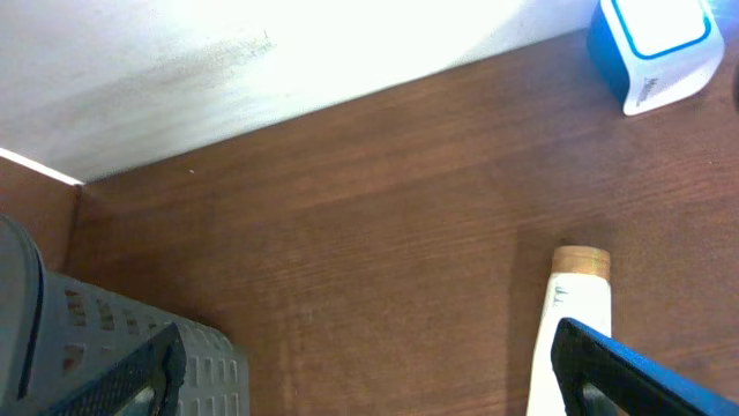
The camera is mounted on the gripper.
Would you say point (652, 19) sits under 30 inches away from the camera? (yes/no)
Yes
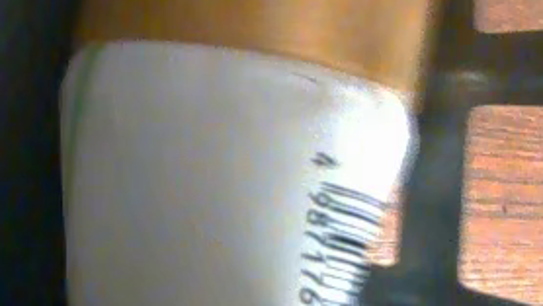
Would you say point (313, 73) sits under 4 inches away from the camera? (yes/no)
Yes
